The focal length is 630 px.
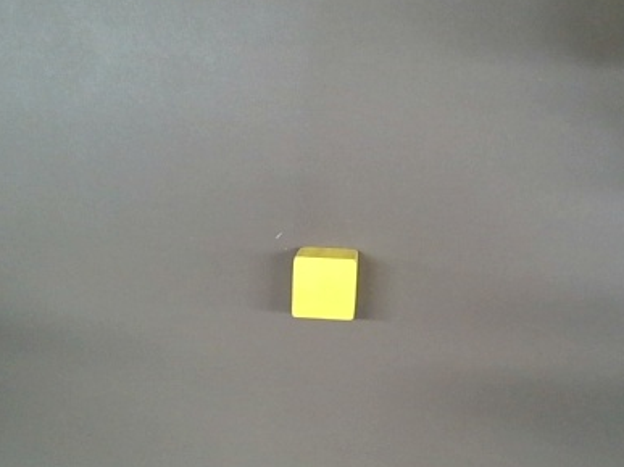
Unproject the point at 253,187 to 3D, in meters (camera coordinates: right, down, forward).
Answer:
(-0.048, -0.038, 0.532)

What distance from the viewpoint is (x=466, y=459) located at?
1.800 feet

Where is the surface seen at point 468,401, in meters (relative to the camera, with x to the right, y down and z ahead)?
(0.139, 0.150, 0.540)

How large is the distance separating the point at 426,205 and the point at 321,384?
0.602 ft

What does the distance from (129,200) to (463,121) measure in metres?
0.29

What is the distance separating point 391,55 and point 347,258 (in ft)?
0.55

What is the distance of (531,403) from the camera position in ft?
1.75

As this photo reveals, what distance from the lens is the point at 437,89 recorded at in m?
0.50

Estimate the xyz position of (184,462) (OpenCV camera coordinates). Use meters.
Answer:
(-0.118, 0.214, 0.577)

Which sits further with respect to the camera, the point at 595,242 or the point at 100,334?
the point at 100,334

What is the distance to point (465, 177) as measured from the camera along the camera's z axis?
0.51 metres

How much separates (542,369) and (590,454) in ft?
0.31

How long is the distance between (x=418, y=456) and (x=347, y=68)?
346mm

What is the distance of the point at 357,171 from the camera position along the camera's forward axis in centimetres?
52.1

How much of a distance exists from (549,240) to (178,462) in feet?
1.28

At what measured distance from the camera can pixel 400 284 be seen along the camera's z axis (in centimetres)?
53.1

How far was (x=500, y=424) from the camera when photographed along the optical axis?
54.0cm

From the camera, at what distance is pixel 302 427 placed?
1.837 feet

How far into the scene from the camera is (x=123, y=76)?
1.737ft

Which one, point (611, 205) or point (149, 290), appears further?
point (149, 290)
